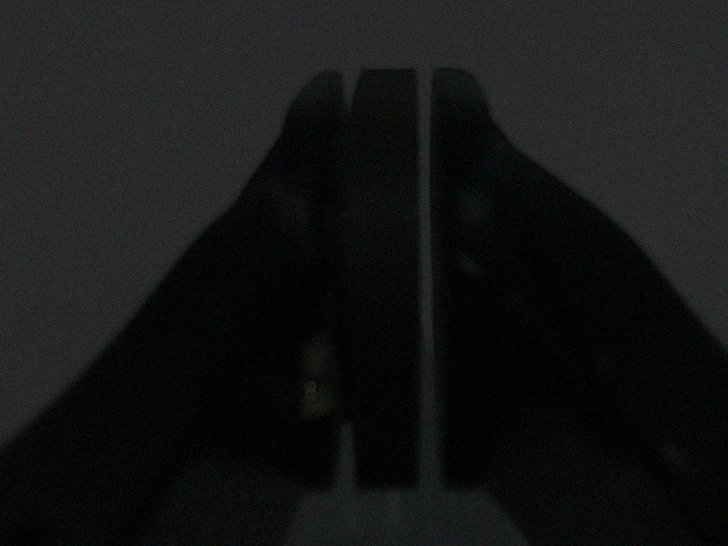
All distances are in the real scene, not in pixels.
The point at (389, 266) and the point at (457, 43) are 12 cm apart.
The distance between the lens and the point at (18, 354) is 22 cm.
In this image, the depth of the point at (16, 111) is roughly 22 cm.
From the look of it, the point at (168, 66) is 21 cm from the camera.
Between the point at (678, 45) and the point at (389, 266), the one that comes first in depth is the point at (389, 266).
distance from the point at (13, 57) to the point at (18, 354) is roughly 6 cm
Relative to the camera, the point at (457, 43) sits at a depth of 20 cm.
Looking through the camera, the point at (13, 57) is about 22 cm away.
